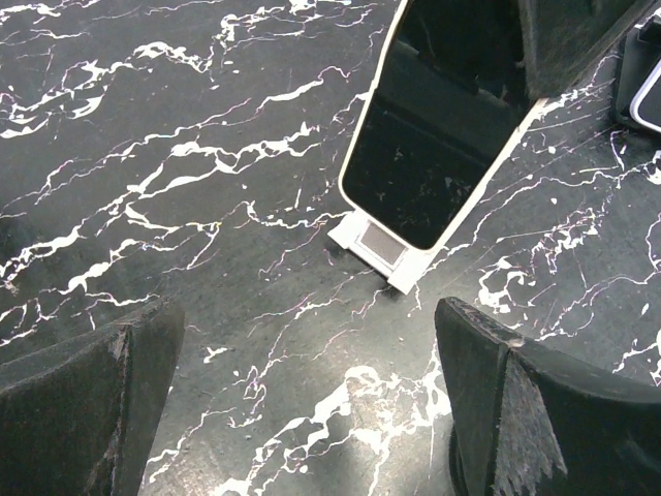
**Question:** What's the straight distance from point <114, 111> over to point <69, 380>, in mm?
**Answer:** 331mm.

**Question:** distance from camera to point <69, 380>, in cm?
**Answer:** 8.2cm.

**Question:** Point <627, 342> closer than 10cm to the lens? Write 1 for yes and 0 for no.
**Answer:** 0

